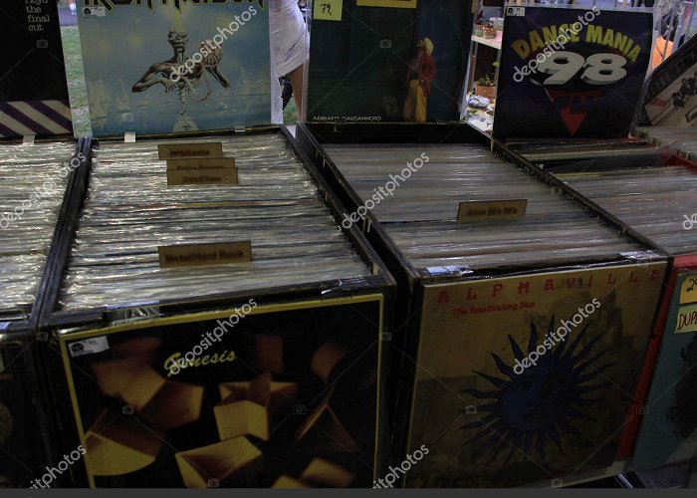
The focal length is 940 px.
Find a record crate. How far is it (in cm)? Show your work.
Location: (494, 305)
Edge pixels: (398, 125), (583, 475)
Size in the image = √((583 - 398)² + (475 - 125)²) = 396 px
Actual size ≈ 47.9 cm
Depth = focal length × actual size / size in the image = 940 × 47.9 / 396 = 113.7 cm
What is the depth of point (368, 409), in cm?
105.6
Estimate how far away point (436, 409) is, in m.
1.101
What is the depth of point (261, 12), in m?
1.412
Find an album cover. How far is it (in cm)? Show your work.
Location: (233, 396)
Edge pixels: (75, 408), (376, 387)
Size in the image = √((376 - 75)² + (408 - 387)²) = 302 px
Actual size ≈ 32.1 cm
Depth = focal length × actual size / size in the image = 940 × 32.1 / 302 = 99.9 cm
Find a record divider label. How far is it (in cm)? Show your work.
Location: (204, 254)
Edge pixels: (159, 257), (251, 251)
Size in the image = √((251 - 159)² + (257 - 251)²) = 92 px
Actual size ≈ 10.2 cm
Depth = focal length × actual size / size in the image = 940 × 10.2 / 92 = 104.2 cm
